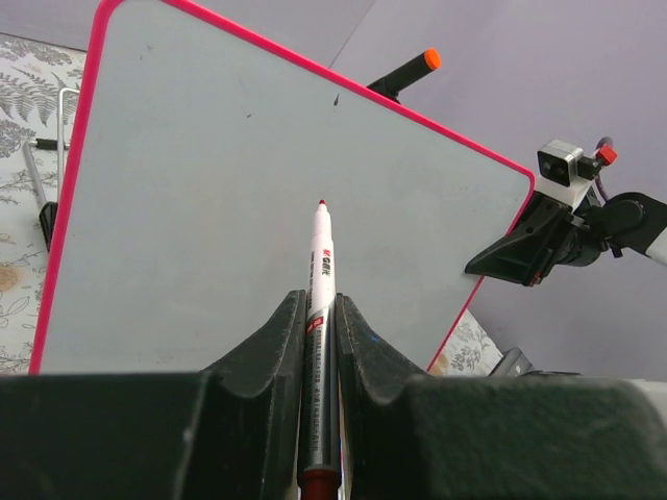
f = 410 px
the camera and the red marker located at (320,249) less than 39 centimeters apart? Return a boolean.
true
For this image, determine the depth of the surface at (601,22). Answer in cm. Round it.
65 centimeters
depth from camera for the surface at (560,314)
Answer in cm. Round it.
76 centimeters
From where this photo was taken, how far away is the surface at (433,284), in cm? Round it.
43 centimeters
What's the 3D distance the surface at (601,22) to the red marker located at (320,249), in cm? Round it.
76 centimeters
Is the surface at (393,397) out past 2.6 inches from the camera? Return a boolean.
false
